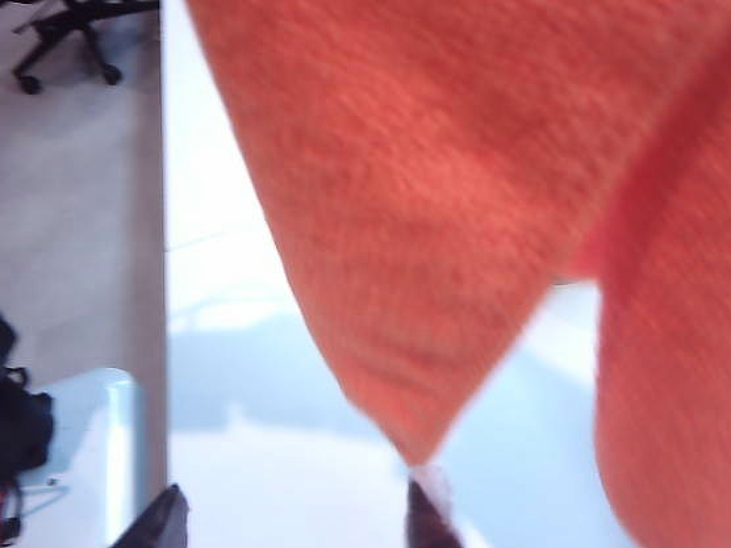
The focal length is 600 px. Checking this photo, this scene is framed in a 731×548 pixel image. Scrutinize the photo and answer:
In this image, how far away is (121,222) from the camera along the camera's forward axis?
176.4cm

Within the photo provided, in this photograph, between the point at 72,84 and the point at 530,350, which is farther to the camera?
the point at 72,84

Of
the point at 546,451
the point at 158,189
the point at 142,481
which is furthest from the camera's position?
the point at 158,189

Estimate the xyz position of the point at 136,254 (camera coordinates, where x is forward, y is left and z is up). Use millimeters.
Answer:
(1669, 644, 55)

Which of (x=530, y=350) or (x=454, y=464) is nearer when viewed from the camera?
(x=454, y=464)

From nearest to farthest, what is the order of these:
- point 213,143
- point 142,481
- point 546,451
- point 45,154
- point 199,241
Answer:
1. point 546,451
2. point 142,481
3. point 199,241
4. point 213,143
5. point 45,154

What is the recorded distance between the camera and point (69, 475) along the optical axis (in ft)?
1.336

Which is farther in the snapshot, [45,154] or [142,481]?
[45,154]

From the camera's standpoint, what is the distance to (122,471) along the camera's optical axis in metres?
0.408

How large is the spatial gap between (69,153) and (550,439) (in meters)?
2.118

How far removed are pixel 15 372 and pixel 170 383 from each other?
3.88 inches

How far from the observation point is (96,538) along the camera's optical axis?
0.376 m

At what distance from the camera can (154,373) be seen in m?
1.407

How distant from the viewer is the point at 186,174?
0.580 meters

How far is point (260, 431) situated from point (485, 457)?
144 mm

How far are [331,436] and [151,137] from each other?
6.084ft

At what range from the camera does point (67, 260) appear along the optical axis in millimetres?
1716

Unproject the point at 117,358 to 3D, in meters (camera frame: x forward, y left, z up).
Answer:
(1.463, 0.607, -0.206)

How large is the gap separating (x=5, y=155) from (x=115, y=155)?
488mm

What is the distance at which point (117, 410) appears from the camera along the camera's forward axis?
43.8 centimetres

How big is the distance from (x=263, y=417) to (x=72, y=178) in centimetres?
185.5

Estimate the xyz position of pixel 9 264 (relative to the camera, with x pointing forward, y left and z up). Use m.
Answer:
(1.767, 1.057, 0.028)

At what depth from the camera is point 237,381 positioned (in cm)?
42.1
